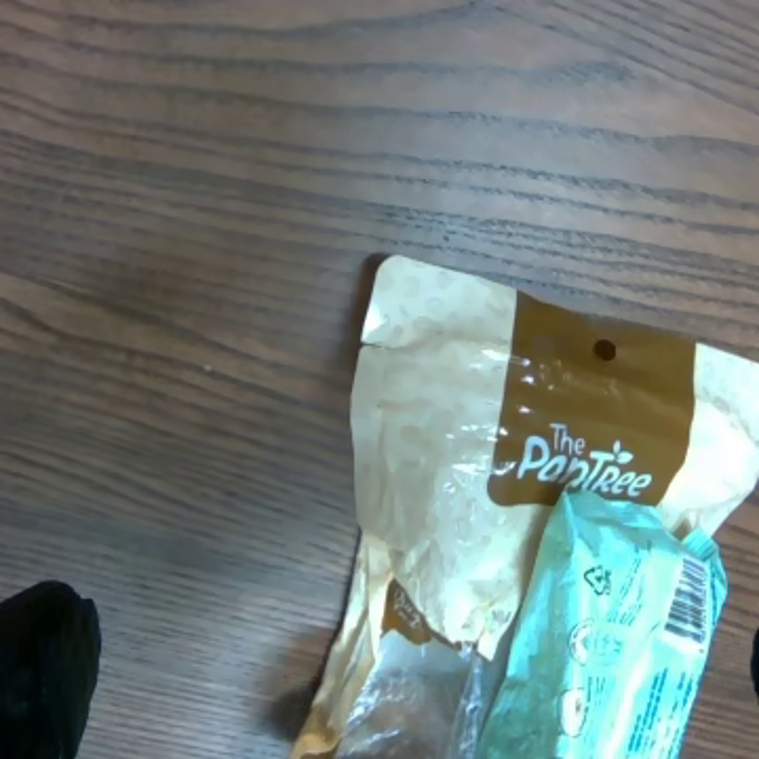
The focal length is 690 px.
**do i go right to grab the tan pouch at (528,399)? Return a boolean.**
True

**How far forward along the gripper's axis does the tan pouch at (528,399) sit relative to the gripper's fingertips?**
About 10.7 cm.

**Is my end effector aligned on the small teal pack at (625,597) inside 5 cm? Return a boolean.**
False

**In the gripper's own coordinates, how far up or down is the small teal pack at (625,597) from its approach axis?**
Down: 7.3 cm.

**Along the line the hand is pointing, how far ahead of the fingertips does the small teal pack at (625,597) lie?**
About 8.1 cm.

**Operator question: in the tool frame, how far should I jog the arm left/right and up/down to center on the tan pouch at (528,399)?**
Right: 3.2 cm, down: 2.1 cm.

